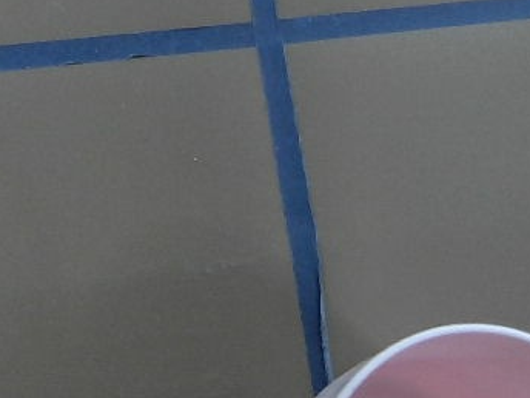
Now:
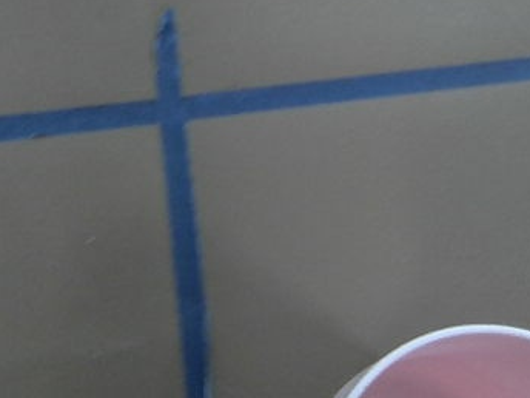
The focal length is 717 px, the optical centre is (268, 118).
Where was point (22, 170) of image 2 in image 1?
[122, 91]
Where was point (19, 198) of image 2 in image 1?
[121, 118]
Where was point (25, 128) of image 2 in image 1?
[124, 49]
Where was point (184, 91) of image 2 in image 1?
[280, 15]
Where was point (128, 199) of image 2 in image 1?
[230, 120]
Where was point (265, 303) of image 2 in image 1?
[373, 223]
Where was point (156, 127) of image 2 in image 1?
[254, 50]
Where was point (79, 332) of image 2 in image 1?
[188, 251]
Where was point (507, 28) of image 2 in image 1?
out of view
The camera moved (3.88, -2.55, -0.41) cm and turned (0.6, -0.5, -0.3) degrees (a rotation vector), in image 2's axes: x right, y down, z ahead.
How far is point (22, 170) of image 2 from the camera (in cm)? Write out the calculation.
Match in image 1: (122, 91)
Lens distortion: small
Without the rotation = (122, 91) rotated by (-0.6, 0.5, 0.3) degrees = (129, 98)
Disparity in x = 129 - 22 = 107 px
Pixels from centre = 129 - 268 = -139 px
Depth = (focal length * move right - pixels from centre * move ahead) / disparity = (717 * 3.88 - (-139) * (-0.41)) / 107 = (2781.96 - 56.99) / 107 = 2724.97 / 107 = 25.5 cm
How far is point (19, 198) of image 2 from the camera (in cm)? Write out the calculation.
Match in image 1: (121, 118)
Lens distortion: small
Without the rotation = (121, 118) rotated by (-0.6, 0.5, 0.3) degrees = (127, 125)
Disparity in x = 127 - 19 = 108 px
Pixels from centre = 127 - 268 = -141 px
Depth = (focal length * move right - pixels from centre * move ahead) / disparity = (717 * 3.88 - (-141) * (-0.41)) / 108 = (2781.96 - 57.81) / 108 = 2724.15 / 108 = 25.2 cm
